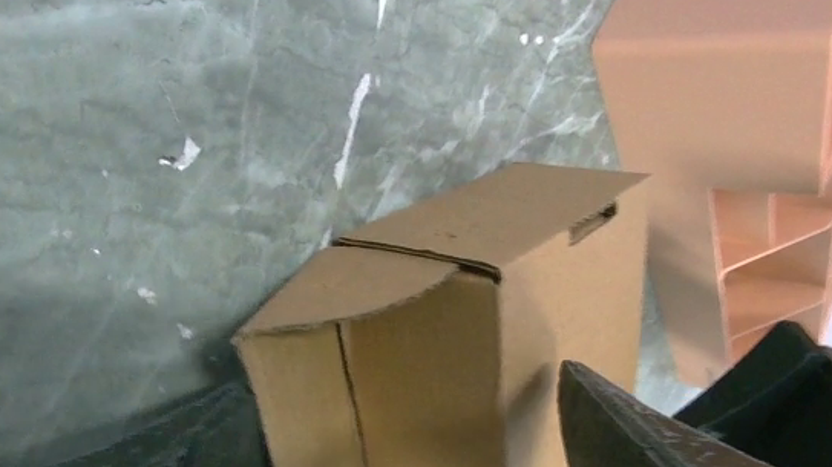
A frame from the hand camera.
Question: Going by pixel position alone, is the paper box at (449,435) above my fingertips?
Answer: No.

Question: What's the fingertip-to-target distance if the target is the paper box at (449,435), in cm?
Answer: 1.5 cm.

